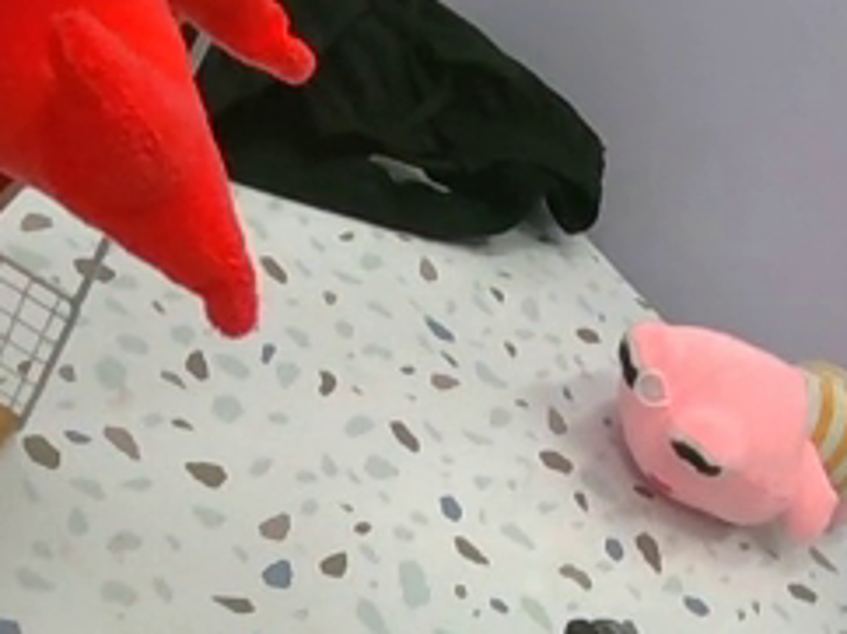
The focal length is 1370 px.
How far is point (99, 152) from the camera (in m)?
0.21
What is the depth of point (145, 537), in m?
0.57
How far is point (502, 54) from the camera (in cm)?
94.3
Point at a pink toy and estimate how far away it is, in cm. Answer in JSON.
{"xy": [747, 436], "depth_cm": 69.8}
